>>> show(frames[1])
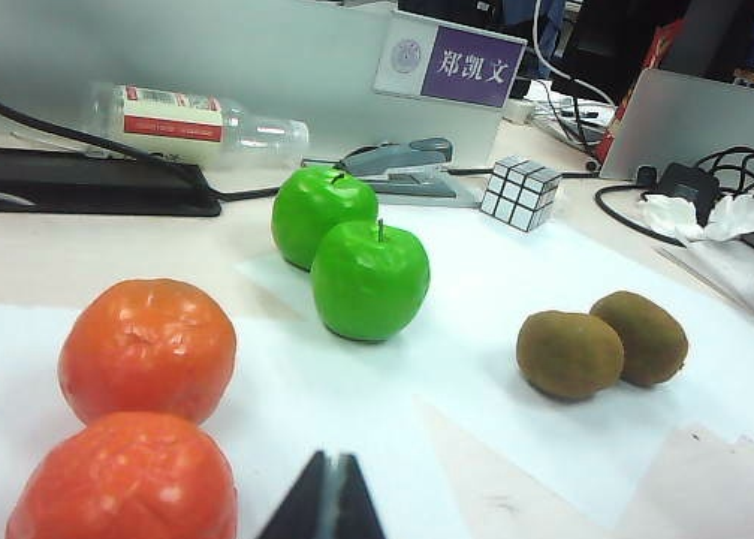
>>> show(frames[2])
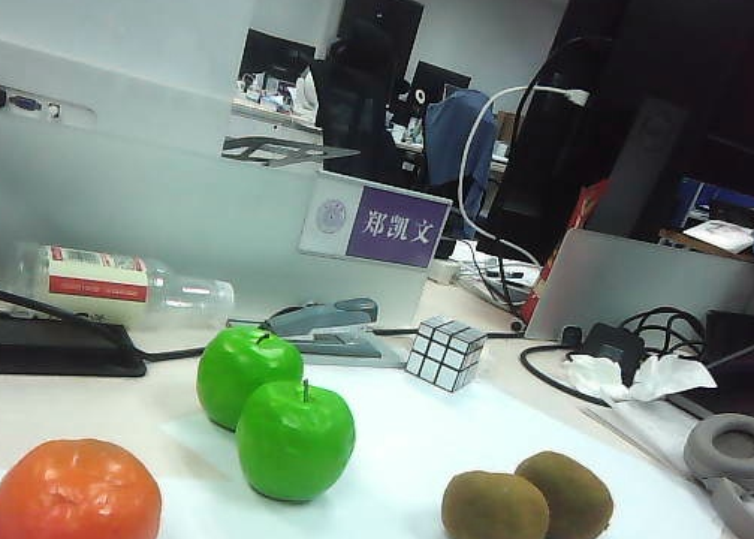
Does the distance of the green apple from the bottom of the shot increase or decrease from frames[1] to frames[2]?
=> decrease
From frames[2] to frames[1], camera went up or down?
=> down
